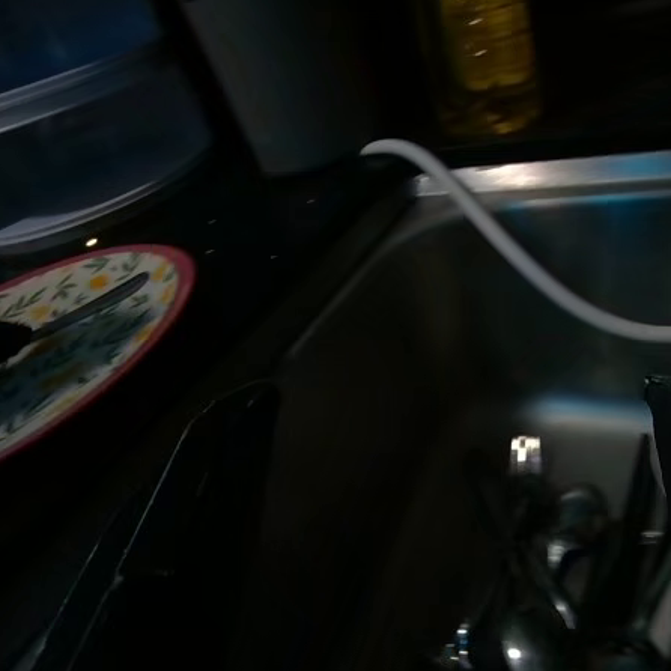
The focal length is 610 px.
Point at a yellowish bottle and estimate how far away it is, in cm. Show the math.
Location: (473, 6)
Edge pixels: (425, 49), (529, 34)
Size in pixels = √((529 - 425)² + (49 - 34)²) = 105 px
Real size ≈ 7.5 cm
Depth = focal length · real size / size in pixels = 610 · 7.5 / 105 = 43.6 cm
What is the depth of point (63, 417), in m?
0.237
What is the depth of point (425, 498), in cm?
41.5
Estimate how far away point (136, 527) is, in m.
0.069
